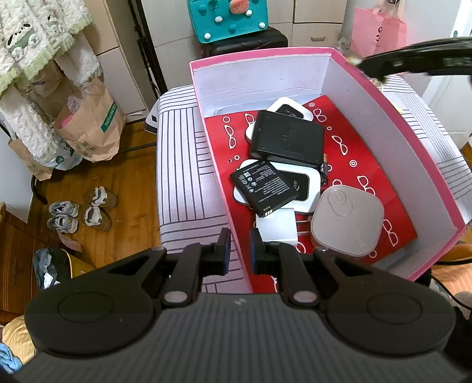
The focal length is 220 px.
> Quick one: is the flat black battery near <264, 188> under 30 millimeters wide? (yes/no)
No
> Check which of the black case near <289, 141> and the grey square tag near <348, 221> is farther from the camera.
the black case
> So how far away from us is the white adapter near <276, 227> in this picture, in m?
0.211 meters or so.
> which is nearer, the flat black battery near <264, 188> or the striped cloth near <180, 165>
The flat black battery, I think.
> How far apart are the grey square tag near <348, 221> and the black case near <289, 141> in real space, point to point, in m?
approx 0.116 meters
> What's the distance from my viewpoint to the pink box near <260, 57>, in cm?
Its depth is about 25.1 centimeters.
